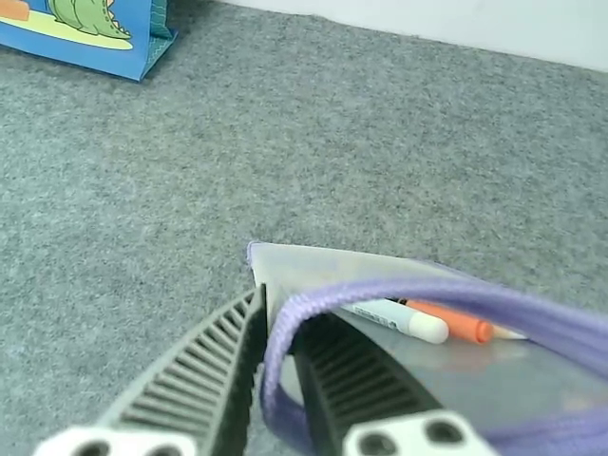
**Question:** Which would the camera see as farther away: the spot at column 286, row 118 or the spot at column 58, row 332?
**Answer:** The spot at column 286, row 118

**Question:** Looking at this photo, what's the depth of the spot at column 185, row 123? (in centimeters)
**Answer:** 36.7 cm

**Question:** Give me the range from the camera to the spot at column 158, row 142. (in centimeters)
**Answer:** 35.5 cm

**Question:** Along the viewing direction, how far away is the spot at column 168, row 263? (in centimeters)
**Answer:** 29.9 cm

